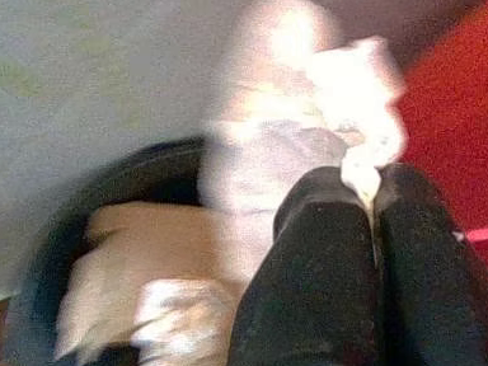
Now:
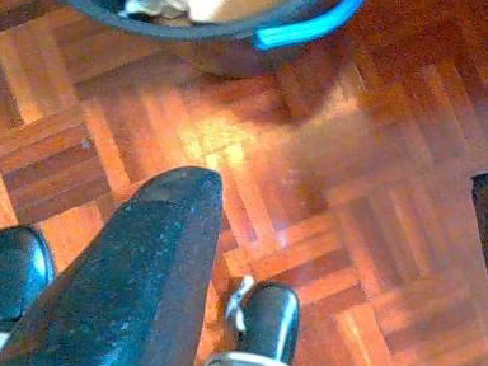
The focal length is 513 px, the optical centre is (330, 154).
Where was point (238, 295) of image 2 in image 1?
out of view
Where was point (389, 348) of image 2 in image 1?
out of view
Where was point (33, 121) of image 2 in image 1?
out of view
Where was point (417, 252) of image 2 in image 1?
out of view
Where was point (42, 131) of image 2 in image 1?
out of view
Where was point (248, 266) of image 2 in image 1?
out of view
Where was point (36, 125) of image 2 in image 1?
out of view
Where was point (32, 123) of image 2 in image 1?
out of view
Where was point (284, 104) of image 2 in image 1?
out of view
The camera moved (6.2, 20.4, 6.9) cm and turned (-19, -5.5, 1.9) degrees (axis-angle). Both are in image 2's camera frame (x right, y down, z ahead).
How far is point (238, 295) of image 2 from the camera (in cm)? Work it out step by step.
In image 1: out of view, so can't triangulate
Depth by eye ≈ 64.4 cm
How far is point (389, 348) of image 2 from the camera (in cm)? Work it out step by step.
In image 1: out of view, so can't triangulate
Depth by eye ≈ 65.2 cm
